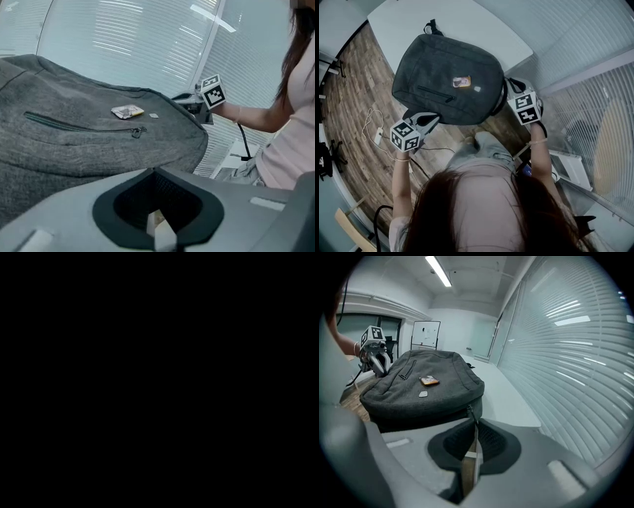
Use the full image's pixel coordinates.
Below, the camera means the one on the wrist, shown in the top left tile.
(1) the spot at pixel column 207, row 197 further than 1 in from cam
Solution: Yep
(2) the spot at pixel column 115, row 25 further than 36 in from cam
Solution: Nope
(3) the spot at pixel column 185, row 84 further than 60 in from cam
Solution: Nope
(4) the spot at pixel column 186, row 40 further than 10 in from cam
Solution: Yep
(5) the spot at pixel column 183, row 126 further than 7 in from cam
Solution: Yep
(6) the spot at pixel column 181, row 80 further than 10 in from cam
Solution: Yep
